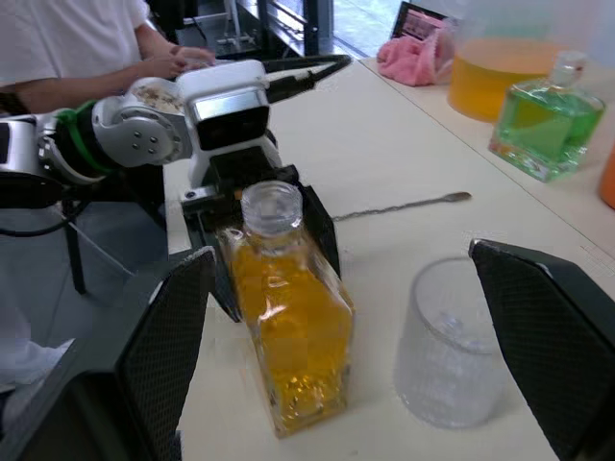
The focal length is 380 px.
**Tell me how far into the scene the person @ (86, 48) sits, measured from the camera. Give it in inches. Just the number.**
33.0

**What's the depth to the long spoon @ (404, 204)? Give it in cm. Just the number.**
41.5

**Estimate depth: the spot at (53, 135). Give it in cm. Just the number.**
29.8

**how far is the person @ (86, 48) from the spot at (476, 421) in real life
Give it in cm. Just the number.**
99.9

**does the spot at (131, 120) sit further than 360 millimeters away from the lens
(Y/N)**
N

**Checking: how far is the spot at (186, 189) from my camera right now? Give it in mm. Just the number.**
448

